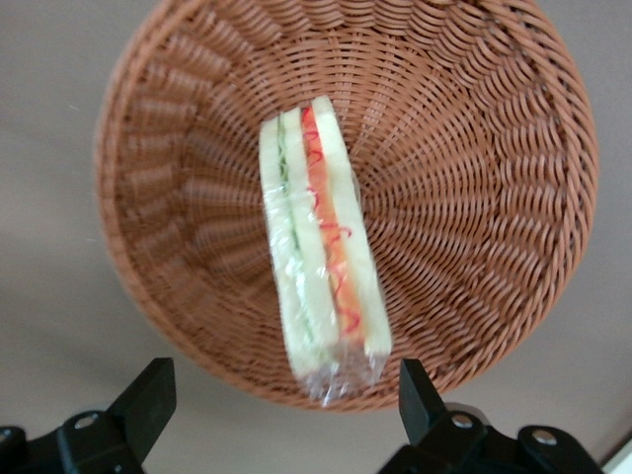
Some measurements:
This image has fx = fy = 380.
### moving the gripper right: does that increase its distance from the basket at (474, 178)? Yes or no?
No

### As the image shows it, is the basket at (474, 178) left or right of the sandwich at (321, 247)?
Right

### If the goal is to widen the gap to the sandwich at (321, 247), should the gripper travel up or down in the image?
Down

